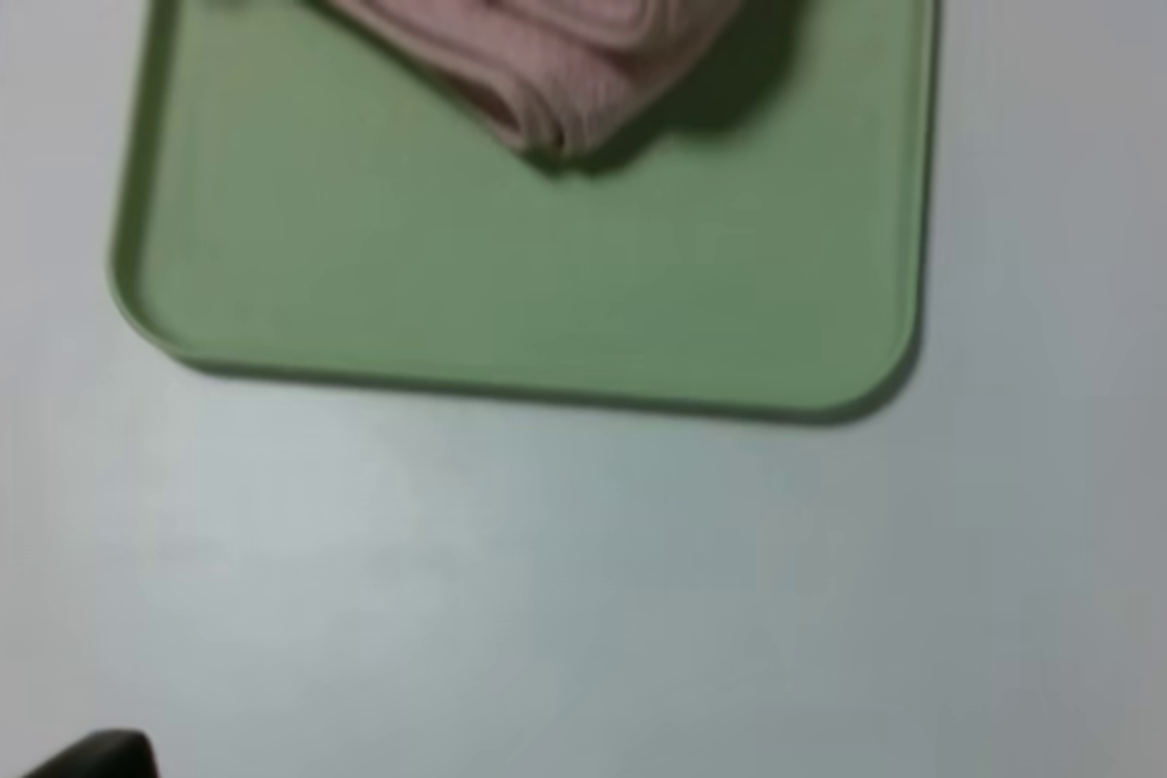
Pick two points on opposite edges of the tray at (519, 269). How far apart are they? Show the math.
Actual size ≈ 25.8 cm
Edge pixels: (124, 165), (924, 214)
Size in pixels = √((924 − 124)² + (214 − 165)²) = 801 px
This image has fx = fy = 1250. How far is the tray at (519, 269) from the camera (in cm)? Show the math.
Depth = focal length × actual size ÷ size in pixels = 1250 × 25.8 ÷ 801 = 40.3 cm
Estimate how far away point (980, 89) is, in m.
0.41
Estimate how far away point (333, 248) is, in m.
0.41
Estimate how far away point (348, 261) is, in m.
0.41
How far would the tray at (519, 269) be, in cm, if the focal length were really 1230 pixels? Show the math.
Depth = focal length × actual size ÷ size in pixels = 1230 × 25.8 ÷ 801 = 39.6 cm
